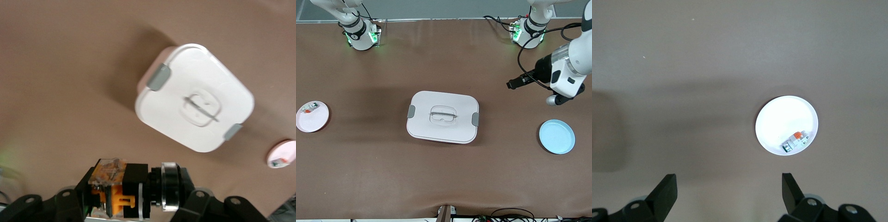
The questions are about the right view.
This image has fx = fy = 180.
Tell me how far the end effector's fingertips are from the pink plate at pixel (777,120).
15 inches
